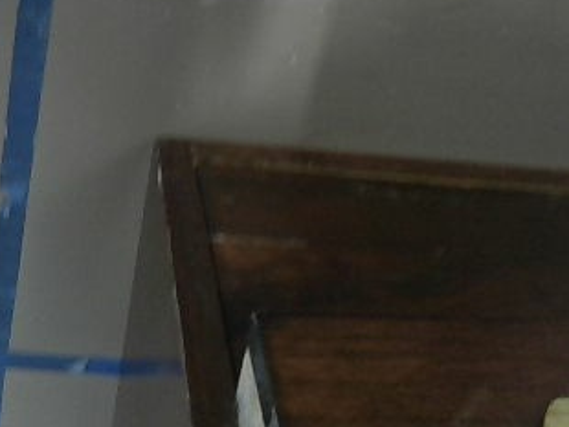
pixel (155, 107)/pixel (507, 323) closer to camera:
pixel (507, 323)
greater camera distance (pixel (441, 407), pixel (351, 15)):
pixel (351, 15)
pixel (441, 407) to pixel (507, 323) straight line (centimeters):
4.4
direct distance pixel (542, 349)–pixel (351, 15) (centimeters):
12.0
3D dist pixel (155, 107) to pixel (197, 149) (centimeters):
2.0
